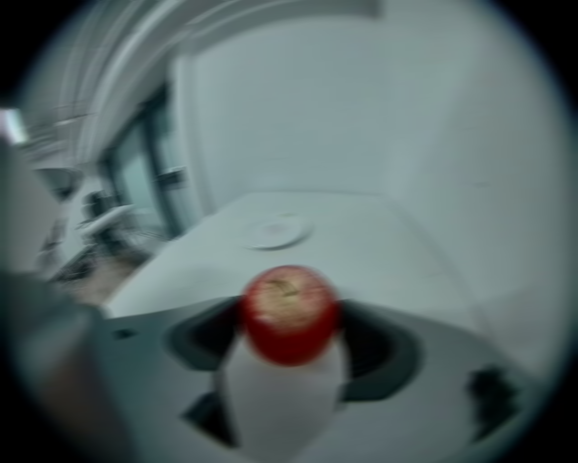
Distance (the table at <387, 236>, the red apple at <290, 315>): 30 cm
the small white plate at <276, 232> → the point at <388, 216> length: 32 cm
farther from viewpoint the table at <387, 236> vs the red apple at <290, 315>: the table
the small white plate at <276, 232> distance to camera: 30 cm
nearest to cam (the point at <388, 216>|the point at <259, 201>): the point at <388, 216>
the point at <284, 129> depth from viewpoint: 48 cm
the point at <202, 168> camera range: 65 cm
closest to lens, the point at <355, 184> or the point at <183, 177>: the point at <355, 184>
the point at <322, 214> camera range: 38 cm
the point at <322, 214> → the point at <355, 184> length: 28 cm
